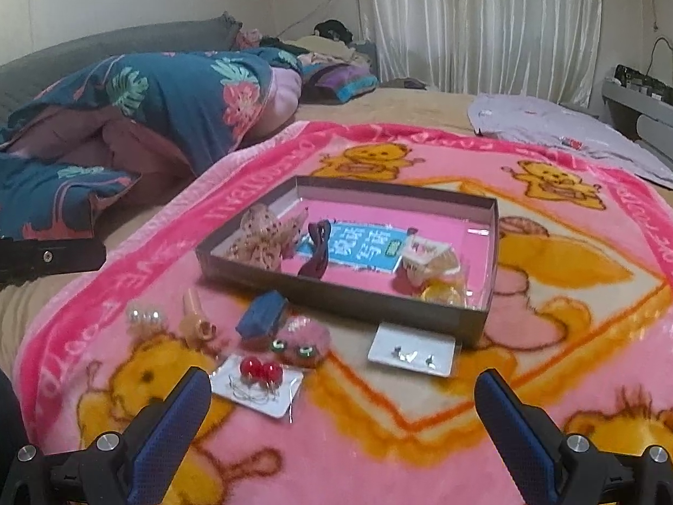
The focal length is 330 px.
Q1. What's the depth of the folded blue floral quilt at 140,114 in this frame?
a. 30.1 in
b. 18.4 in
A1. b

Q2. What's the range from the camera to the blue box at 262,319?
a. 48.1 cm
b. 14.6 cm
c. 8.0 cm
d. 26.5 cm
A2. d

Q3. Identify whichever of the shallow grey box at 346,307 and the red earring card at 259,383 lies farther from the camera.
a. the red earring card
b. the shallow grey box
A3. b

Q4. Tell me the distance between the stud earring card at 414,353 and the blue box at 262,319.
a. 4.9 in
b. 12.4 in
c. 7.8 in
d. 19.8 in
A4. a

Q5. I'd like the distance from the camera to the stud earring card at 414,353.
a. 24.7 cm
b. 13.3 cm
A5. a

